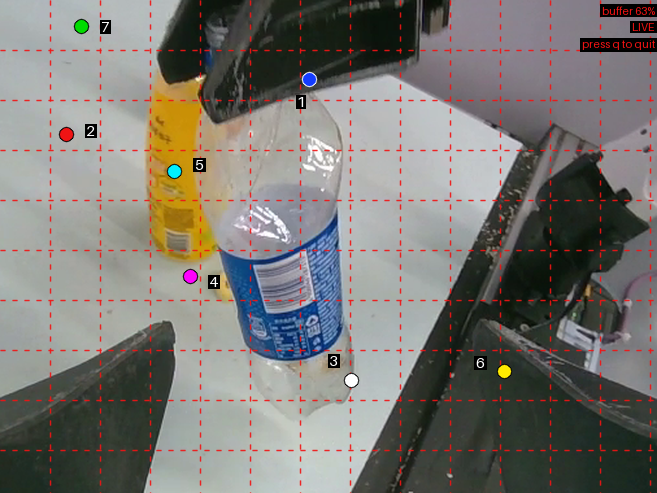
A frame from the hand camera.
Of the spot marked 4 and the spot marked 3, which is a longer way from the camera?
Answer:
spot marked 4
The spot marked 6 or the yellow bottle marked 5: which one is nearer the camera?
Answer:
spot marked 6
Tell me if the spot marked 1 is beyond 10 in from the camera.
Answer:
no
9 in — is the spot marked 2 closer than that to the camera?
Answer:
no
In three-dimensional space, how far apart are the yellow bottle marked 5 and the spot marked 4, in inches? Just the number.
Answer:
4.6
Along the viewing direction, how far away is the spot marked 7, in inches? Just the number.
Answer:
26.1
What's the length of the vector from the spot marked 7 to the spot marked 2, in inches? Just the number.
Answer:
8.1
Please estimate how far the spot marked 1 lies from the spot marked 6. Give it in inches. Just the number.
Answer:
4.8
